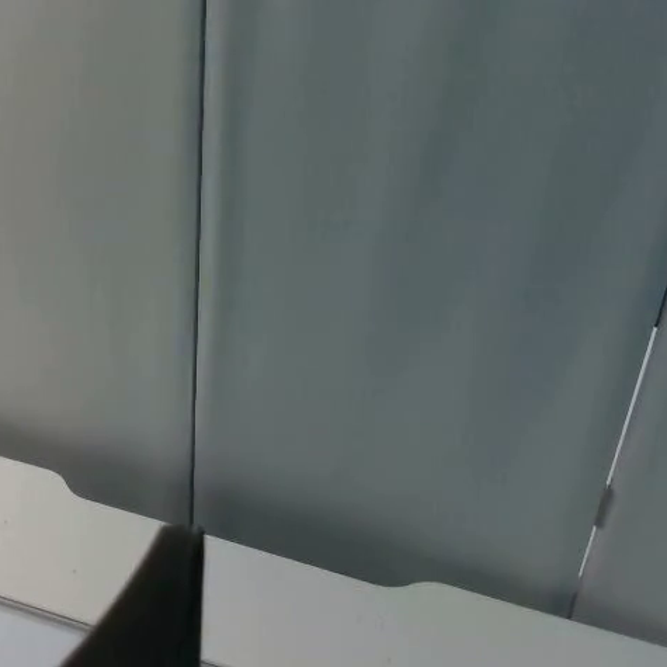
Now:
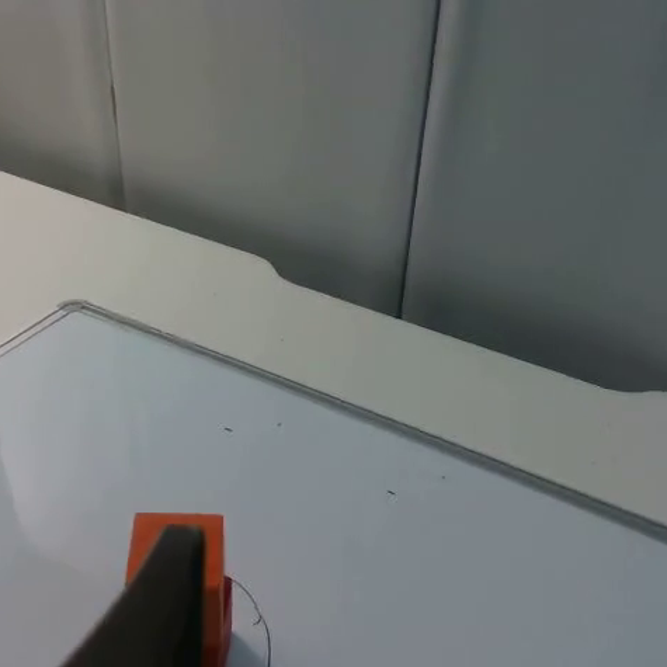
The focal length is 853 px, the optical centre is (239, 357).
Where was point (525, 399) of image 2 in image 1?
[309, 608]
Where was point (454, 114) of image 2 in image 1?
[219, 344]
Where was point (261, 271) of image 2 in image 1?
[54, 488]
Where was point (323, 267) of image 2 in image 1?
[117, 475]
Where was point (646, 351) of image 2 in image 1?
[410, 543]
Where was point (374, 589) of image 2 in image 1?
out of view
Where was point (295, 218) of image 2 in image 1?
[85, 430]
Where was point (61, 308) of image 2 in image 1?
out of view
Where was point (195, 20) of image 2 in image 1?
out of view
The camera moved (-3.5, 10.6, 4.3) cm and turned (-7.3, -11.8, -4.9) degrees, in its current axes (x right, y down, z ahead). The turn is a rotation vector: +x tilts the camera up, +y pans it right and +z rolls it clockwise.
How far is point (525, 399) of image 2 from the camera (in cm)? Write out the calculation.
Match in image 1: (309, 608)
Lens distortion: small
With the camera's turn undone = (309, 608) rotated by (7.3, 11.8, 4.9) degrees = (469, 513)
Shift in y = 513 − 399 = 114 px
Pixels from centre = 513 − 357 = 156 px
Depth = (focal length × move down − pixels from centre × move ahead) ÷ shift = (853 × 10.6 − 156 × 4.3) ÷ 114 = (9041.8 − 670.8) ÷ 114 = 8371 ÷ 114 = 73.4 cm
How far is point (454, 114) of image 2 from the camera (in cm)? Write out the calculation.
Match in image 1: (219, 344)
Lens distortion: small
With the camera's turn undone = (219, 344) rotated by (7.3, 11.8, 4.9) degrees = (403, 239)
Shift in y = 239 − 114 = 125 px
Pixels from centre = 239 − 357 = -118 px
Depth = (focal length × move down − pixels from centre × move ahead) ÷ shift = (853 × 10.6 − (-118) × 4.3) ÷ 125 = (9041.8 − (-507.4)) ÷ 125 = 9549.2 ÷ 125 = 76.4 cm
